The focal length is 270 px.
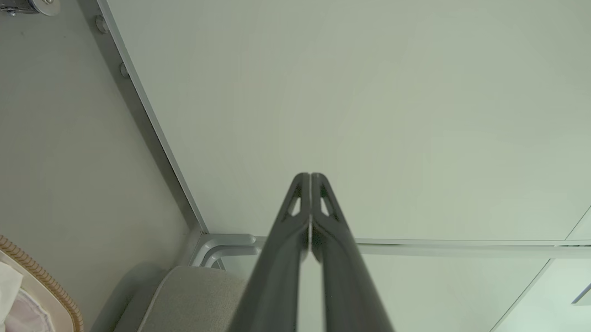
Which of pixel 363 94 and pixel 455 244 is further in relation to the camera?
pixel 455 244

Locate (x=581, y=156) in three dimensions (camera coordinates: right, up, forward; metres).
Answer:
(0.629, 0.021, 0.545)

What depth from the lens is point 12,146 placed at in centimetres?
41.5

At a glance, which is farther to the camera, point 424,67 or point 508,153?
point 508,153

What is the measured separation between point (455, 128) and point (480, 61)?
14.2cm

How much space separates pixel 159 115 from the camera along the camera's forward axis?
64.5cm

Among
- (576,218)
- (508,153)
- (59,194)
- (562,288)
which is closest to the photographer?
(59,194)

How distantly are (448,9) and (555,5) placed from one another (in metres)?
0.17

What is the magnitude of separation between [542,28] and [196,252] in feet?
3.43

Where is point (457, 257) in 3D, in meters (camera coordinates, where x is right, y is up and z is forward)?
(0.493, -0.279, 0.789)

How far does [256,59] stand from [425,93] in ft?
1.14

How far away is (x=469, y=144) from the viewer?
0.58 meters

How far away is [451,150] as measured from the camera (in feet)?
1.95

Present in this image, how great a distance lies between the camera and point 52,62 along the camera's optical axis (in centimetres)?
47.9

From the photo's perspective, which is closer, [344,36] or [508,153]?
[344,36]

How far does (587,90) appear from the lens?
1.535 ft

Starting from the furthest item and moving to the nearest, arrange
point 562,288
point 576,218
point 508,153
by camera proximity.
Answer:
point 562,288
point 576,218
point 508,153

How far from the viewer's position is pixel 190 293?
0.62 m

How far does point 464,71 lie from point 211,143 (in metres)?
0.58

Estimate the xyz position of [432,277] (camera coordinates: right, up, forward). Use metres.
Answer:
(0.455, -0.371, 0.864)

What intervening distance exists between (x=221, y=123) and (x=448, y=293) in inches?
36.69

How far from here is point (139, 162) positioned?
0.70 metres

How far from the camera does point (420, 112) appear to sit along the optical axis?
1.816ft
